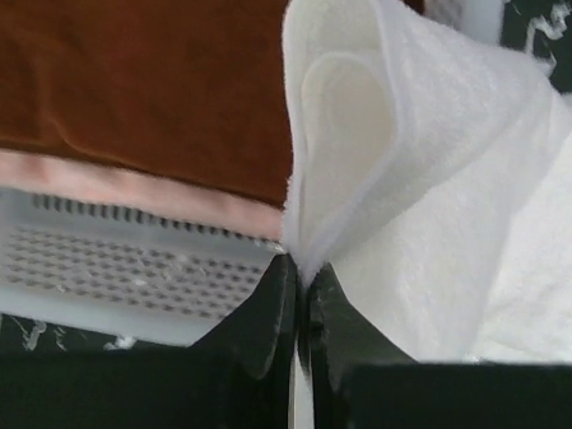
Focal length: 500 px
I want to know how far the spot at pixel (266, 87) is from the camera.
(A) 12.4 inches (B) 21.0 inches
A
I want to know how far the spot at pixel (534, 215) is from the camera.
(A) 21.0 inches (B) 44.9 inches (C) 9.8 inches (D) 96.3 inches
C
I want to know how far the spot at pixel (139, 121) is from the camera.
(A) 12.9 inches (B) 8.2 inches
A
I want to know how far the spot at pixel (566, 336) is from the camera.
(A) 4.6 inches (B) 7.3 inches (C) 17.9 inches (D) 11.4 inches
D
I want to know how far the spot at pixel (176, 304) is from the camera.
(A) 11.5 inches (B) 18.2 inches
A
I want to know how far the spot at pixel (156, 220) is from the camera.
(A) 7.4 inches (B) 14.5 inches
B
